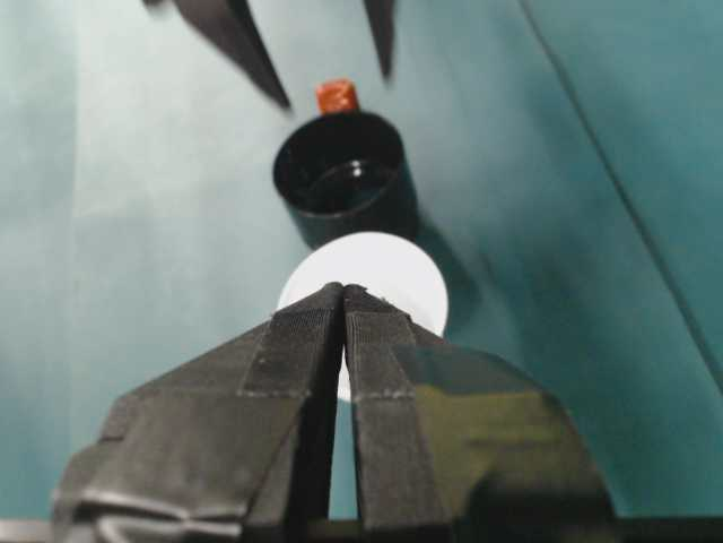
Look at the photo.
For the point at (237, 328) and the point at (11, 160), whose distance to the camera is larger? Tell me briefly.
The point at (11, 160).
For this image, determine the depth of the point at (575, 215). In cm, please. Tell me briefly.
It's about 39.4 cm away.
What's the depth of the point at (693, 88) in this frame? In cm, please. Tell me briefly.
Depth: 42.3 cm.
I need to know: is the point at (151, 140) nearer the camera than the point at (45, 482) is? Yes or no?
no
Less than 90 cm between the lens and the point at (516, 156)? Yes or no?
yes
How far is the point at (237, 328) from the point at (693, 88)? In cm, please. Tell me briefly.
Roughly 30.7 cm.
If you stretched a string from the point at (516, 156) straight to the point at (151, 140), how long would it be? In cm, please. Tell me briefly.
That's roughly 25.6 cm.
